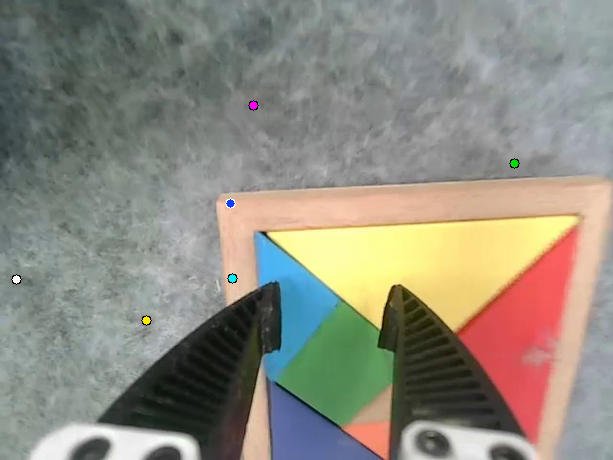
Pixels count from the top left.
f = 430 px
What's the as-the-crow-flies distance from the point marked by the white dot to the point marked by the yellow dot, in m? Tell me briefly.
About 0.039 m, straight-line.
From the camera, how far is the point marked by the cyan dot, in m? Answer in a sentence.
That's 0.132 m.
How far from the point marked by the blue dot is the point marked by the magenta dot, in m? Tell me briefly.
~0.028 m
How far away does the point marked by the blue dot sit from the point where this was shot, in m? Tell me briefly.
0.124 m, roughly.
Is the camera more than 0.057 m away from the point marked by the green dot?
Yes
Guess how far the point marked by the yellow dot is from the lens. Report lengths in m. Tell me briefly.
Looks like 0.139 m.
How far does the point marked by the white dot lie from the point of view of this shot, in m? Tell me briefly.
Roughly 0.129 m from the viewpoint.
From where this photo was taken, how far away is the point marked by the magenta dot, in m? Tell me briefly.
Looks like 0.121 m.
